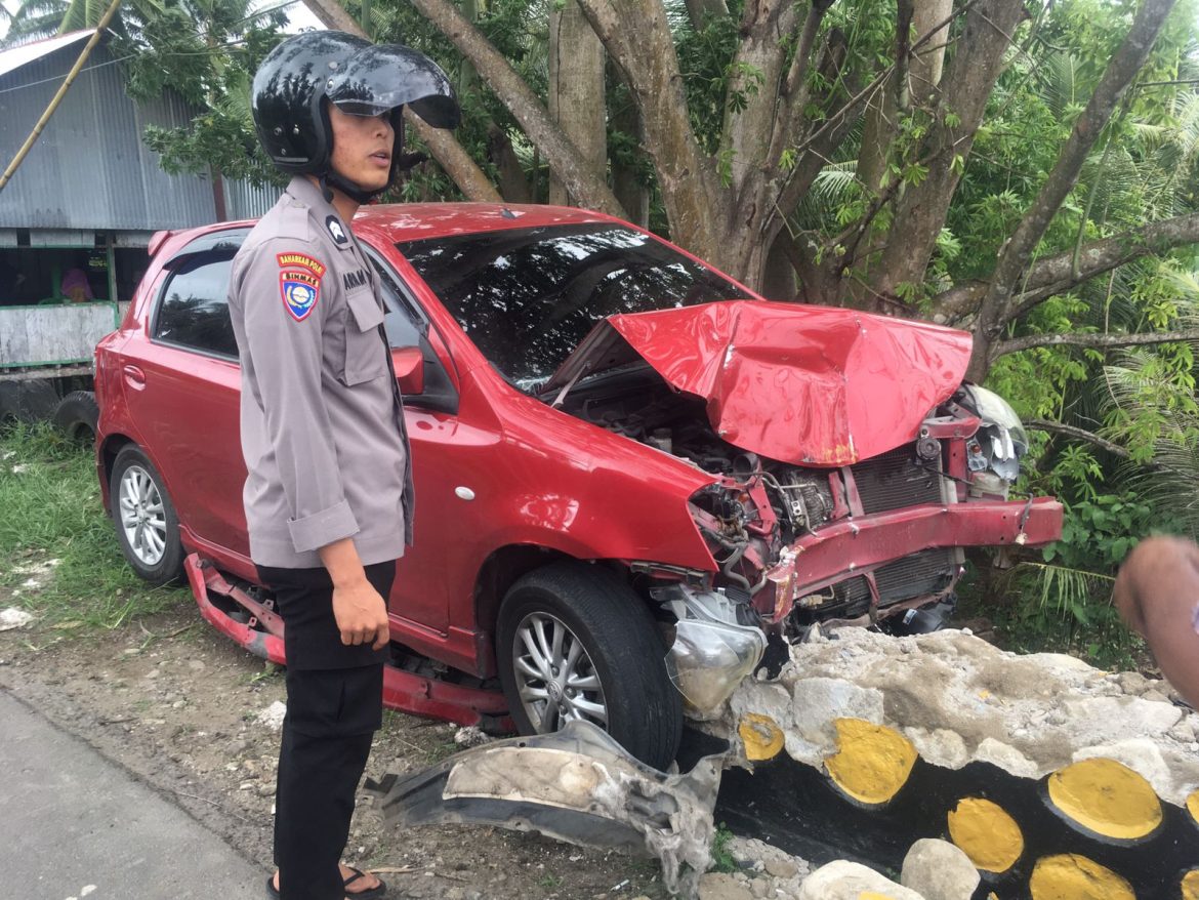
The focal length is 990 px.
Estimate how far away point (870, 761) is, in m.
3.00
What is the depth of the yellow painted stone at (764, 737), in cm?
317.0
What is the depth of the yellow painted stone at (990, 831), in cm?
273.6
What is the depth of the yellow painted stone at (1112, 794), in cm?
259.6
